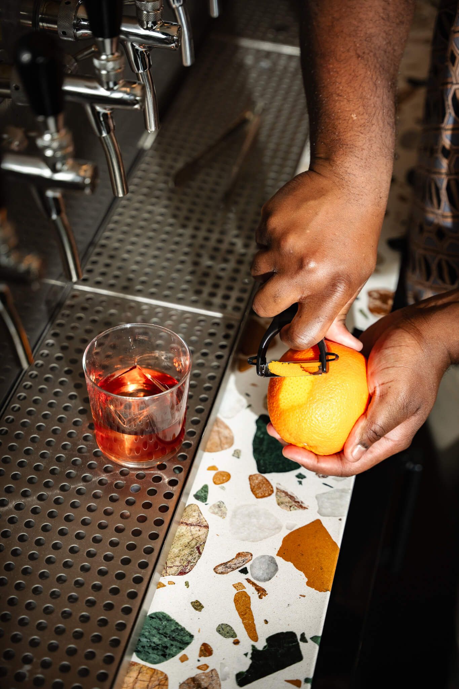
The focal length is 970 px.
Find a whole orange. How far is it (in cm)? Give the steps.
Position in the image: (320, 401)
Endpoints: (285, 441), (360, 354)
Span in pixels = sqrt((360 - 285)**2 + (441 - 354)**2) = 115 px
Real span ~ 8.5 cm
Distance = focal length * real span / span in pixels = 970 * 8.5 / 115 = 71.7 cm
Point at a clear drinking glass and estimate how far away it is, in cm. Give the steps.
Position in the image: (138, 392)
Endpoints: (135, 323), (140, 465)
Span in pixels = sqrt((140 - 135)**2 + (465 - 323)**2) = 142 px
Real span ~ 10.7 cm
Distance = focal length * real span / span in pixels = 970 * 10.7 / 142 = 73.1 cm
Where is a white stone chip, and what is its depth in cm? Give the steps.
Position in the image: (253, 523)
Endpoints: (230, 521), (281, 526)
Span in pixels = sqrt((281 - 230)**2 + (526 - 521)**2) = 51 px
Real span ~ 3.9 cm
Distance = focal length * real span / span in pixels = 970 * 3.9 / 51 = 74.2 cm
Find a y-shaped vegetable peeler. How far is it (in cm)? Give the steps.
Position in the image: (292, 364)
Endpoints: (260, 342), (328, 367)
Span in pixels = sqrt((328 - 260)**2 + (367 - 342)**2) = 72 px
Real span ~ 5.5 cm
Distance = focal length * real span / span in pixels = 970 * 5.5 / 72 = 74.1 cm
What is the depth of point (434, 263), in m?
0.96
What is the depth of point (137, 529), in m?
0.69
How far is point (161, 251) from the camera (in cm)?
89.8
